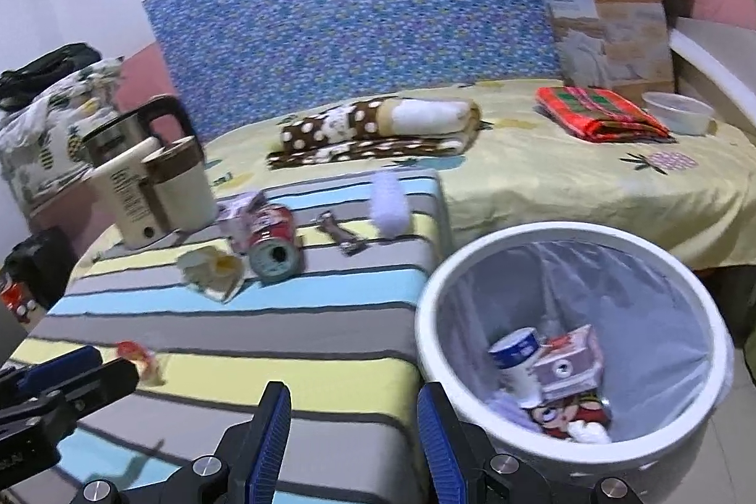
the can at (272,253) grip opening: 4.7 centimeters
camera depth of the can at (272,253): 35.5 centimeters
